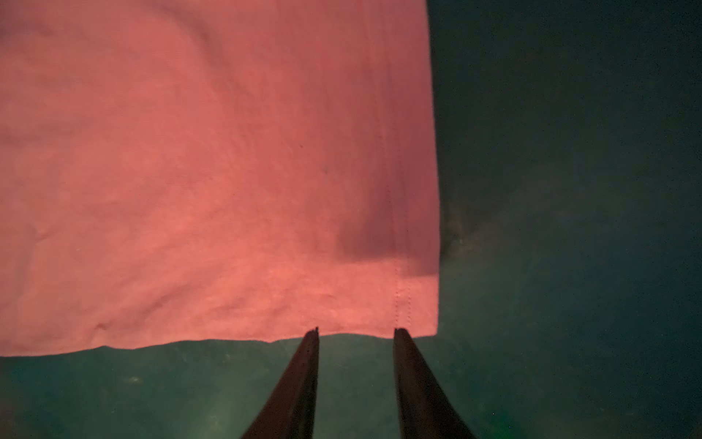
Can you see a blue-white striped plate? no
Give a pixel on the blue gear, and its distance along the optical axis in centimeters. not in frame
